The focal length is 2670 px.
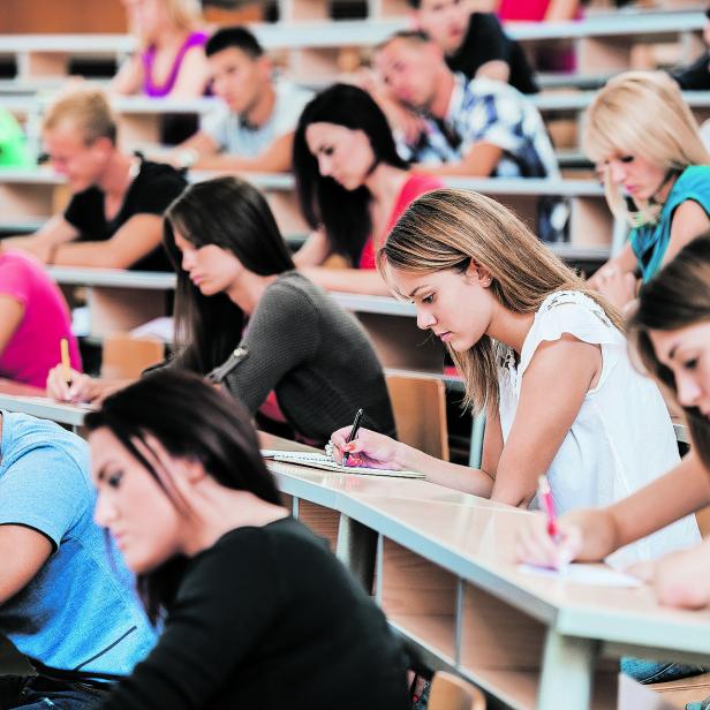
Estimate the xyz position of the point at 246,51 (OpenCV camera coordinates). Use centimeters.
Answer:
(-45, -126, 1105)

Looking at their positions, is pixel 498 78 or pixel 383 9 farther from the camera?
pixel 383 9

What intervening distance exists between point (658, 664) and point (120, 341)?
3.82 metres

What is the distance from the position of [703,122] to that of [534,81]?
149 cm

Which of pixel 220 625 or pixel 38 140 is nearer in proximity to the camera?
pixel 220 625

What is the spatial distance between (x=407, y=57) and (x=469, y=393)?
16.8 ft

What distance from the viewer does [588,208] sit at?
9.23 m

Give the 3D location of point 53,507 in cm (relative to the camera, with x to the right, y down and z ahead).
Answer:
(-45, 23, 399)

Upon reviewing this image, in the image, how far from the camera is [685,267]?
306 centimetres

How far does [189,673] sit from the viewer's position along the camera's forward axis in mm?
2682

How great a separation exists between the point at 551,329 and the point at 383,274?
0.51 meters

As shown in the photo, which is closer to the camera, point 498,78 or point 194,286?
point 194,286

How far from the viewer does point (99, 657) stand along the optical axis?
4.19m

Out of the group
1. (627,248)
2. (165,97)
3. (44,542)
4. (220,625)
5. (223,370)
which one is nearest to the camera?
(220,625)

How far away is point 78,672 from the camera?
420 cm

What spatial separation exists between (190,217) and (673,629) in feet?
12.5

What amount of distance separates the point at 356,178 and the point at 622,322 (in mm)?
3277

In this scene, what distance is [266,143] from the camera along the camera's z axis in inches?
450

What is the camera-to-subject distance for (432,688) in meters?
3.07

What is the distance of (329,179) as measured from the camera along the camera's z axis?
8039 millimetres

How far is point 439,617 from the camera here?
3.95 meters

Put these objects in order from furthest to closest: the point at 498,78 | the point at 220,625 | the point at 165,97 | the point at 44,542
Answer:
the point at 165,97
the point at 498,78
the point at 44,542
the point at 220,625

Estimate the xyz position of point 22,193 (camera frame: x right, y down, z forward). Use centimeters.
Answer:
(-152, -74, 1218)
